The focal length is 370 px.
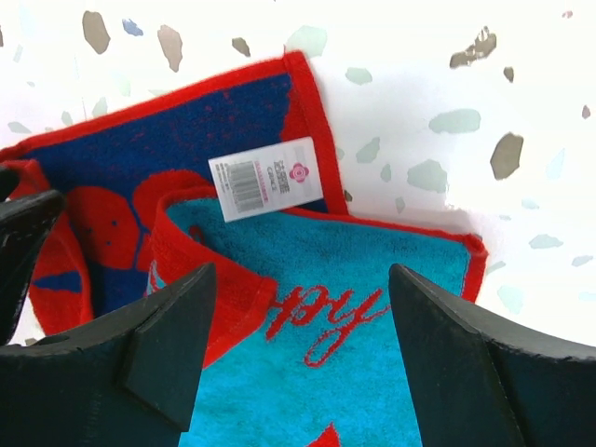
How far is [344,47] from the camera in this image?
15.7cm

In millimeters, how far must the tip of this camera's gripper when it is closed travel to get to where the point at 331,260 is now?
43

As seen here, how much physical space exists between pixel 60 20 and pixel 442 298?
8.51 inches

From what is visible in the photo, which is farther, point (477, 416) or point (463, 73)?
point (463, 73)

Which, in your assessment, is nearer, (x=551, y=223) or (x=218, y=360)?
(x=551, y=223)

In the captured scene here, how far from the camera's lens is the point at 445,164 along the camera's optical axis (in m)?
0.167

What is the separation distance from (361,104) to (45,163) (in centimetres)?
18.6

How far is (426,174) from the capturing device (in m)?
0.170

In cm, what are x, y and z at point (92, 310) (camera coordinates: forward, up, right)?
(25.0, -5.6, -14.6)

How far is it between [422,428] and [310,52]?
0.151 meters

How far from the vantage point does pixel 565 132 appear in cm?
15.1

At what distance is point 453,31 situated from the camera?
14.6cm

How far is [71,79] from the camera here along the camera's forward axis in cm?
19.1

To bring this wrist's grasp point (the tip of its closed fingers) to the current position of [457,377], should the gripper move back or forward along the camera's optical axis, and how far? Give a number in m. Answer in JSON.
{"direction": "back", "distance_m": 0.065}

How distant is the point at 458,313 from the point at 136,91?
0.595ft

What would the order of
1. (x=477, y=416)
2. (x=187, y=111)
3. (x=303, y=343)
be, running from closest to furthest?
(x=477, y=416)
(x=187, y=111)
(x=303, y=343)

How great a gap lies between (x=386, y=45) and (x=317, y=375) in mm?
176

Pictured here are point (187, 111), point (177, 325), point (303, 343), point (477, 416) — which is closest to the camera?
point (477, 416)

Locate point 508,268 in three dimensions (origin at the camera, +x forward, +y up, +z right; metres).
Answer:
(0.179, -0.019, 0.100)

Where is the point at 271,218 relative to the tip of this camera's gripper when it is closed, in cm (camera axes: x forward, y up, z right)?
(3.5, 2.3, -1.6)

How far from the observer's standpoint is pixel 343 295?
196mm

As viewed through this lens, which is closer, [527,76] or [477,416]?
[477,416]

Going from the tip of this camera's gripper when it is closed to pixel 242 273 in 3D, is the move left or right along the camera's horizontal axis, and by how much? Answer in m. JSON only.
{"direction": "left", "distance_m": 0.028}

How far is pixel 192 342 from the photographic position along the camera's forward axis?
11.9 centimetres

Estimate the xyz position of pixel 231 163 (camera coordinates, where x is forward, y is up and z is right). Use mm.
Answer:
(170, 31, -34)

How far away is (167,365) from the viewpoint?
9.7 cm

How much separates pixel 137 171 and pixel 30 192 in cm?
6.0
